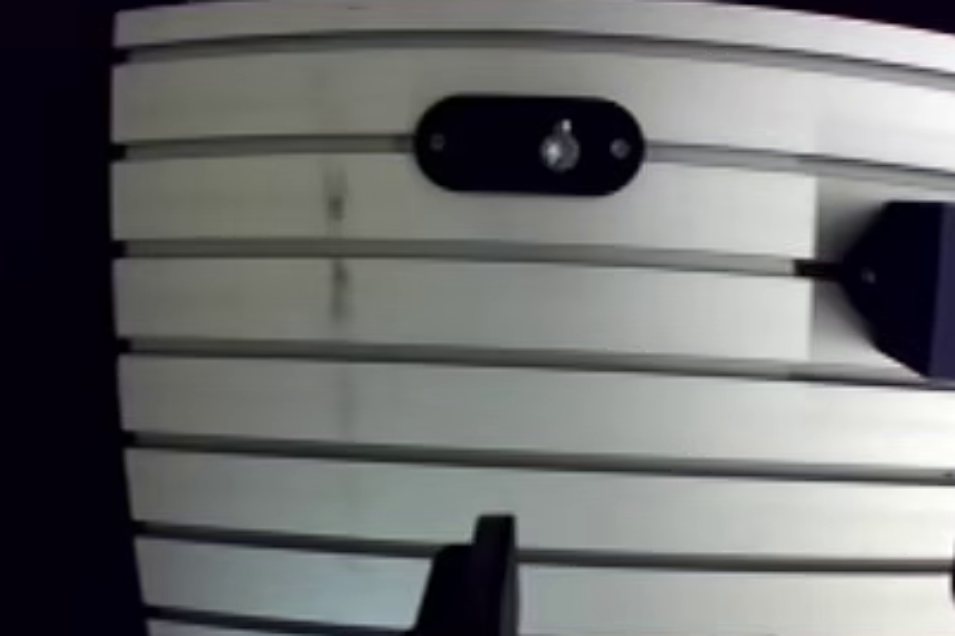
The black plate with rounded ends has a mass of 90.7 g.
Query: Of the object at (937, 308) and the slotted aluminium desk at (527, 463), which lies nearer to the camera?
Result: object at (937, 308)
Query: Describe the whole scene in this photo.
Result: A pale, slotted metal surface fills most of the view, with dark areas along the left side and at the top corners. A black plate with rounded ends and a shiny silver piece sits near the top. Dark angular shapes come into view at the right and bottom edges.
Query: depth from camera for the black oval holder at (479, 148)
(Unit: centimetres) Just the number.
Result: 39.6
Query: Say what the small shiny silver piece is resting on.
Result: On the black rounded plate.
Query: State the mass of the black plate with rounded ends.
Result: The black plate with rounded ends has a mass of 90.7 g.
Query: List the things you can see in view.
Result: A slotted metal surface, a black rounded plate with a shiny silver piece on it, and dark angular shapes at the right and bottom edges.
